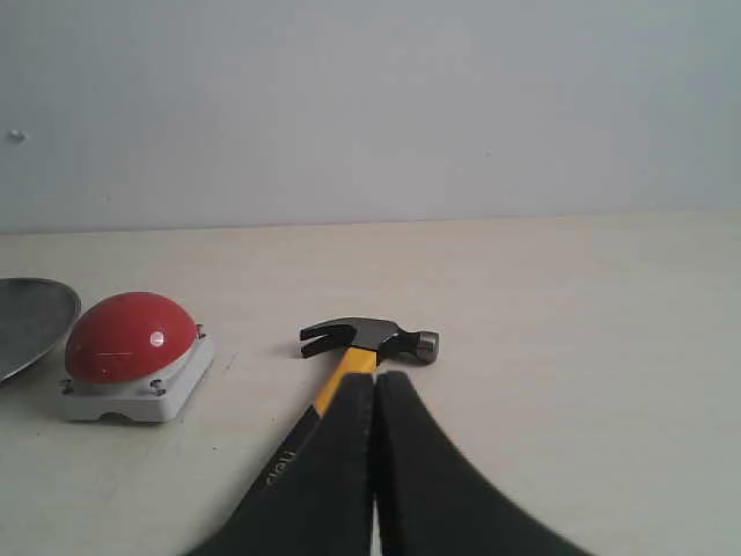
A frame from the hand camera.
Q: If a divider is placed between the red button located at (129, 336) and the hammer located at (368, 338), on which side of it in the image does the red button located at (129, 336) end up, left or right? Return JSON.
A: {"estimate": "left"}
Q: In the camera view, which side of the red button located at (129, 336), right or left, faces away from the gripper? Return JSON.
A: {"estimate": "left"}
